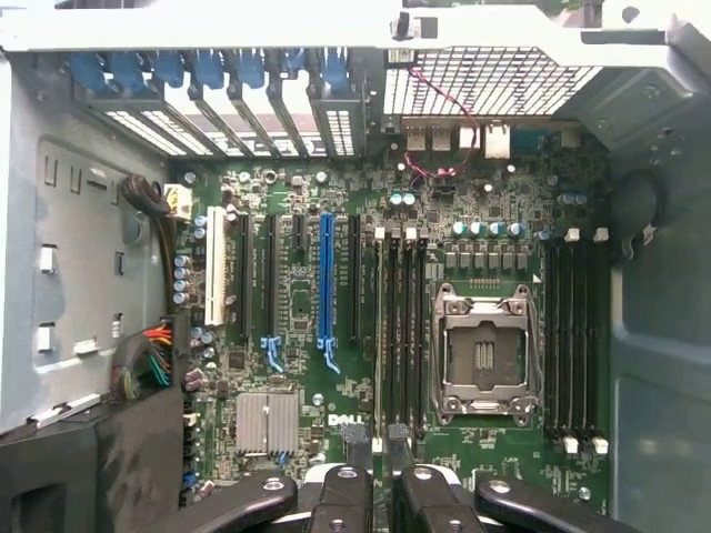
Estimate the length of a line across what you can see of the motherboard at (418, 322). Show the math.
Real size ≈ 30.9 cm
Opposite edges: (194, 325), (608, 321)
Size in pixels = √((608 − 194)² + (325 − 321)²) = 414 px
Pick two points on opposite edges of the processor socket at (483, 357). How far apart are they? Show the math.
Real size ≈ 8.5 cm
Opposite edges: (483, 414), (485, 297)
Size in pixels = √((485 − 483)² + (414 − 297)²) = 117 px
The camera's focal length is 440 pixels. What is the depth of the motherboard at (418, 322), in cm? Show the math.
Depth = focal length × real size / size in pixels = 440 × 30.9 / 414 = 32.8 cm
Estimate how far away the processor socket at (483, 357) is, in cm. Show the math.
Depth = focal length × real size / size in pixels = 440 × 8.5 / 117 = 32.0 cm
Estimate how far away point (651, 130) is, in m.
0.239
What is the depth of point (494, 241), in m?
0.326
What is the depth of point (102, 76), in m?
0.221
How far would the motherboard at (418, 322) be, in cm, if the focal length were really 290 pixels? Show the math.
Depth = focal length × real size / size in pixels = 290 × 30.9 / 414 = 21.6 cm
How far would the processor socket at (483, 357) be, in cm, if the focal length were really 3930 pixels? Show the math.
Depth = focal length × real size / size in pixels = 3930 × 8.5 / 117 = 285.5 cm
